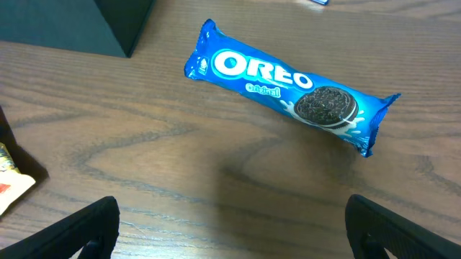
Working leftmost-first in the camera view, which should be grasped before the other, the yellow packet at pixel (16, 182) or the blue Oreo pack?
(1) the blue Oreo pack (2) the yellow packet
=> 2
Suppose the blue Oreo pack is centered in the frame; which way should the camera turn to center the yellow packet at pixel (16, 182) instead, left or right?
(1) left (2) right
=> 1
